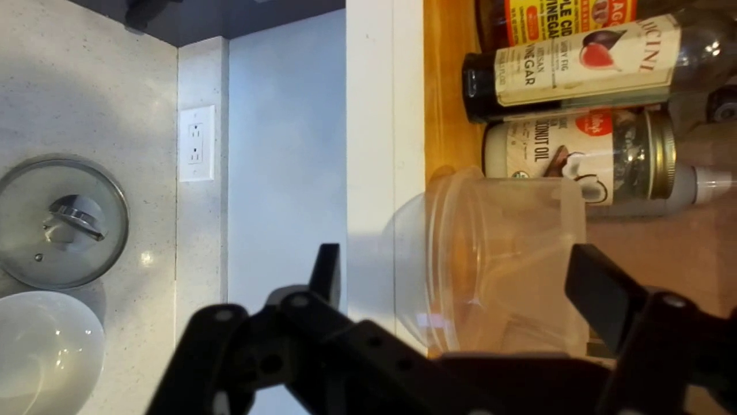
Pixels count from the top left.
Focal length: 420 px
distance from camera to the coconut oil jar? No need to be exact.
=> It's roughly 331 mm from the lens.
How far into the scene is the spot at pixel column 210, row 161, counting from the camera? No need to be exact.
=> The depth is 701 mm.
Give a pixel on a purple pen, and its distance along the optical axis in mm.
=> The camera can't see the purple pen from here.
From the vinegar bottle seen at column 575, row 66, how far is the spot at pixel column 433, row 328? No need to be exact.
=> Close to 193 mm.
